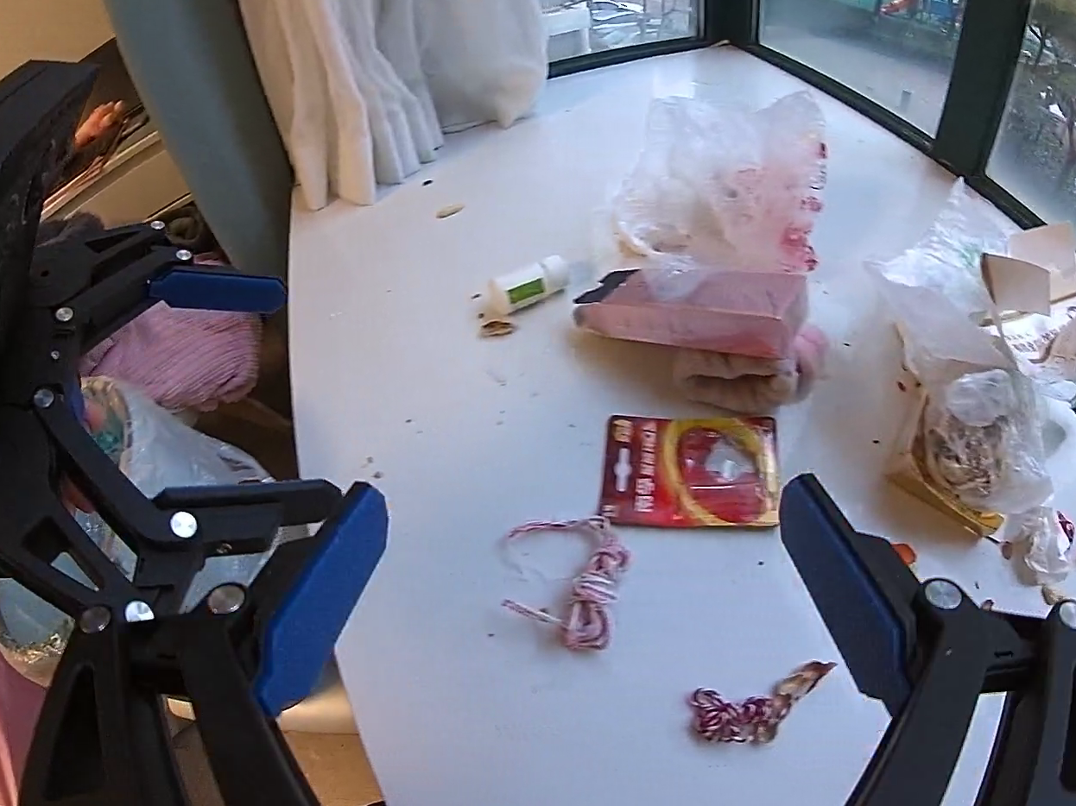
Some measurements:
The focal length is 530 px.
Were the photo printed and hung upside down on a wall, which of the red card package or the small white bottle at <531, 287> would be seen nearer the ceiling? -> the red card package
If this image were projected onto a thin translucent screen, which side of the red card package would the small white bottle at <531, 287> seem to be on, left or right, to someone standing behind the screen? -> right
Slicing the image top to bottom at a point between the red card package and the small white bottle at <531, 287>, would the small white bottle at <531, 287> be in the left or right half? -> left
